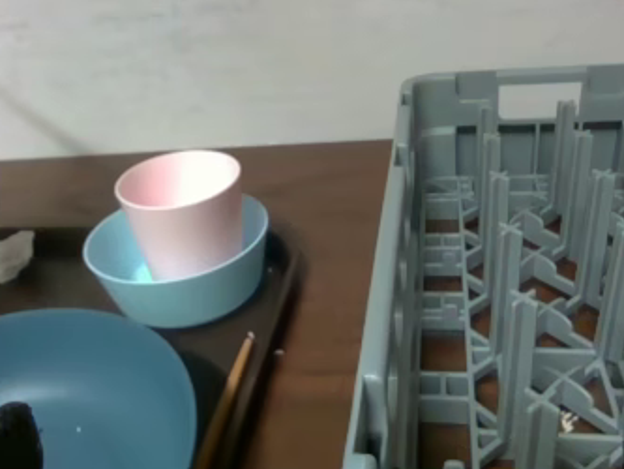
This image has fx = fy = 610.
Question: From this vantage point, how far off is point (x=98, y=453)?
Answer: 0.299 metres

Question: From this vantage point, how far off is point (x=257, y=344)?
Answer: 0.357 metres

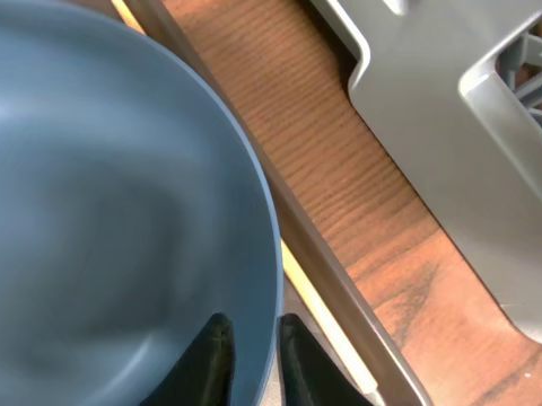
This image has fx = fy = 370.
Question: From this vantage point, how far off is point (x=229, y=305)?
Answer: 0.136 metres

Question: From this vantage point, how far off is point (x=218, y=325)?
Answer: 0.084 metres

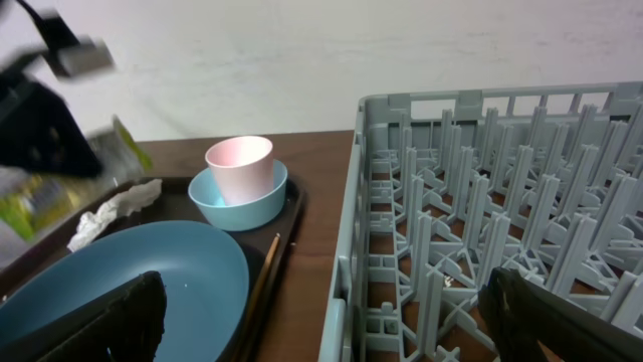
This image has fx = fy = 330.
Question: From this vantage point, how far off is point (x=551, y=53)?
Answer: 0.518 metres

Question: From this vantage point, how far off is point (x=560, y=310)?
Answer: 0.068 metres

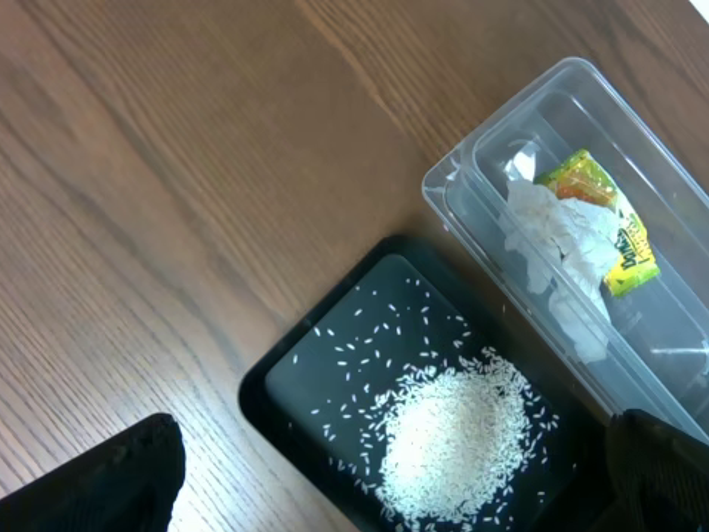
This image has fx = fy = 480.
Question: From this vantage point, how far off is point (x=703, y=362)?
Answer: 0.420 metres

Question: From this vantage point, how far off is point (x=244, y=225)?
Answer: 0.407 metres

